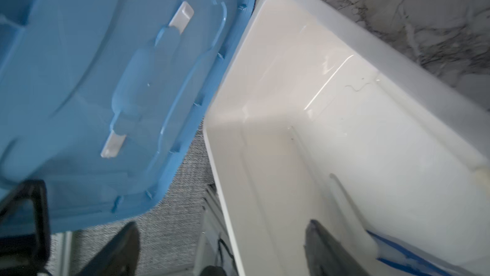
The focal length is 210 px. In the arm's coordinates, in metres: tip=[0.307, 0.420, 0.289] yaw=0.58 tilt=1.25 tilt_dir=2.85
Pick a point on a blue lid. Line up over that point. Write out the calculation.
Blue lid: pixel (82, 67)
Spot straight below the gripper: (450, 211)
Error right in the picture ≈ -0.078 m
Error up in the picture ≈ 0.104 m
Picture right, in the arm's axes = (cos(yaw), sin(yaw)) = (cos(0.58), sin(0.58)) = (0.836, 0.548)
Picture up, in the arm's axes = (-sin(yaw), cos(yaw)) = (-0.548, 0.836)
Move = error right · picture right + error up · picture up = -0.078 · (0.836, 0.548) + 0.104 · (-0.548, 0.836) = (-0.122, 0.044) m
Goal = tip + move = (0.307, 0.420) + (-0.122, 0.044) = (0.185, 0.464) m
Distance to move = √((-0.122)² + 0.044²) = 0.130 m
Lined up before moving (within 0.02 m)? 0.130 ≥ 0.02, so no
